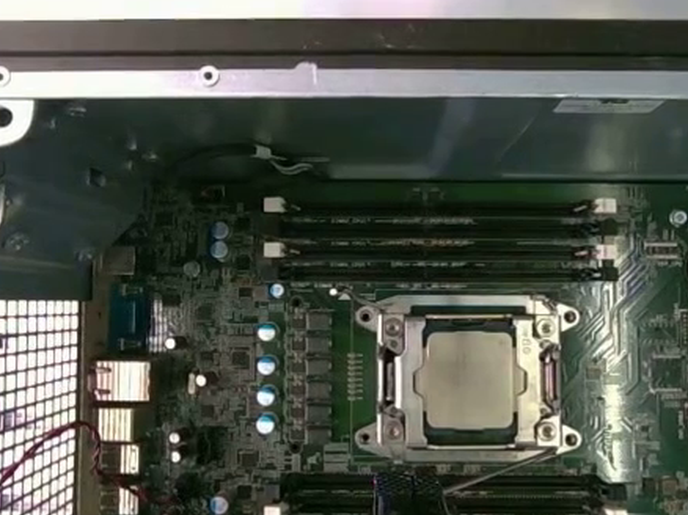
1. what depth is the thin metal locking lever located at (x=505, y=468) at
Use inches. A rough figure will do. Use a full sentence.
The thin metal locking lever located at (x=505, y=468) has a depth from the camera of 11 inches.
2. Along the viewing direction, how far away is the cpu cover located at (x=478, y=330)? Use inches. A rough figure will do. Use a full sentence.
The distance from the camera to the cpu cover located at (x=478, y=330) is 11 inches.
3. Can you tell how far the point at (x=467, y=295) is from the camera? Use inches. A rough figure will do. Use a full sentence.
The distance from the camera to the point at (x=467, y=295) is 11 inches.
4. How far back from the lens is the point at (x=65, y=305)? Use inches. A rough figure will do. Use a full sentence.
The range from the camera to the point at (x=65, y=305) is 10 inches.
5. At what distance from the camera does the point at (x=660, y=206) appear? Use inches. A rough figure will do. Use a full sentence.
The point at (x=660, y=206) has a depth from the camera of 11 inches.
